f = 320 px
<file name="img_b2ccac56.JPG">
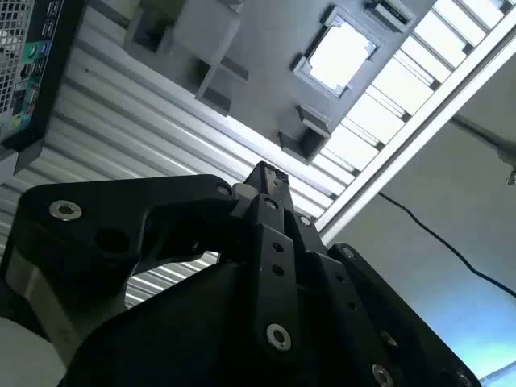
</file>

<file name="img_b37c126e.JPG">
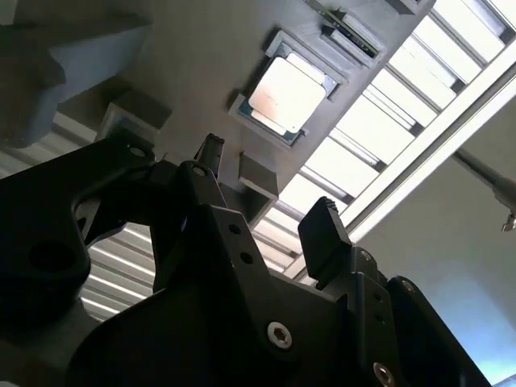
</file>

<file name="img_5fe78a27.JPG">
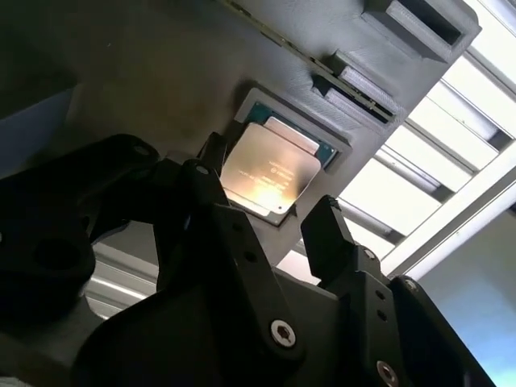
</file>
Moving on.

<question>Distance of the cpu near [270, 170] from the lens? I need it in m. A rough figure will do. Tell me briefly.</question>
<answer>0.16 meters.</answer>
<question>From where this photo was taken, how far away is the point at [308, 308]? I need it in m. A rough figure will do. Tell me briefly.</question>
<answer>Approximately 0.08 meters.</answer>
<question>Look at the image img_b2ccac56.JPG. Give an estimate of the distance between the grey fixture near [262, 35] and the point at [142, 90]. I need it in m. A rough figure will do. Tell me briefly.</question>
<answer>Around 0.13 meters, point to point.</answer>
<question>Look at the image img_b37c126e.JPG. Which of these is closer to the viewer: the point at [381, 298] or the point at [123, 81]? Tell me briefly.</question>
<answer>The point at [381, 298], I think.</answer>
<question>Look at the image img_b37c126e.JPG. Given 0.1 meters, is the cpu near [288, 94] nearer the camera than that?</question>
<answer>nope</answer>
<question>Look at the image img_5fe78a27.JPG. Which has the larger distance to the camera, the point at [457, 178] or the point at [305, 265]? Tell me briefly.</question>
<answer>The point at [305, 265] is further away.</answer>
